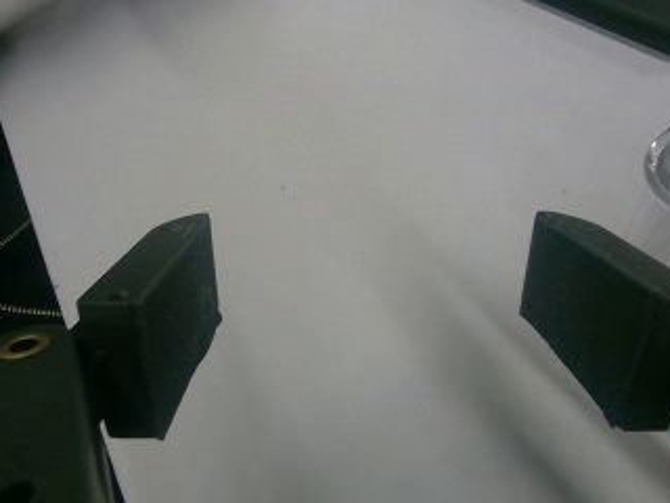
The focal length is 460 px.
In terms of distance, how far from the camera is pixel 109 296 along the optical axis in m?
0.070

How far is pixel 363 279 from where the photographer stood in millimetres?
169

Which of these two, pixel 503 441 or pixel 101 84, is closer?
pixel 503 441

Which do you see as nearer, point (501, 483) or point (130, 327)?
point (130, 327)

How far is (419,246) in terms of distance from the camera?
0.168m

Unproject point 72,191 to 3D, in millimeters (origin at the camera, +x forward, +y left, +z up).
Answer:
(249, 144, 33)

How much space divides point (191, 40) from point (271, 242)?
0.171m

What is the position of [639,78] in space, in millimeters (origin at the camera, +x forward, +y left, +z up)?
(173, -117, 66)

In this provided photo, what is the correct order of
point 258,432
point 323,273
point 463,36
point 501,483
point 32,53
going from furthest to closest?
point 32,53 > point 463,36 > point 323,273 > point 258,432 > point 501,483

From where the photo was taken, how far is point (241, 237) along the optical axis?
0.645ft

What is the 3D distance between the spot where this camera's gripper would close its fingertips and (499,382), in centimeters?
5.8

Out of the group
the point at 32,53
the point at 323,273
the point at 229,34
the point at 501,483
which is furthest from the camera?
the point at 32,53

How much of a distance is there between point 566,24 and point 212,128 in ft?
0.569

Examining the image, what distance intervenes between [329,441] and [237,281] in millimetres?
74

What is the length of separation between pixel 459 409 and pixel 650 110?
0.130m

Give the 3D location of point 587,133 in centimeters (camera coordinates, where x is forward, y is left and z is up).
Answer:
(16.8, -9.4, 4.4)

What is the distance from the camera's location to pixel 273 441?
151 millimetres

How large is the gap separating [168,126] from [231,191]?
0.071 metres

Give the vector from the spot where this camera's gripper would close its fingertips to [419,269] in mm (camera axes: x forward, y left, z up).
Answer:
(52, -21, 0)

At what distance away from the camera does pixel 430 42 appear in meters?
0.218

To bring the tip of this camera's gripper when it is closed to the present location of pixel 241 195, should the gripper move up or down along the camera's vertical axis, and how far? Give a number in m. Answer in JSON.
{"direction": "up", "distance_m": 0.032}

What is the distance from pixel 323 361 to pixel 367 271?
0.120 feet

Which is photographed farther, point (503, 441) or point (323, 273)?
point (323, 273)

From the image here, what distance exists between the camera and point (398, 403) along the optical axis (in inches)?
5.68

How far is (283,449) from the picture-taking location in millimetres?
149

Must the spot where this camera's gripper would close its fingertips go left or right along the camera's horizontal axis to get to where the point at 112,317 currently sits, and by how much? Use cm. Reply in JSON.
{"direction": "left", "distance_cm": 4.3}

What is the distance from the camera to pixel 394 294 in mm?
162
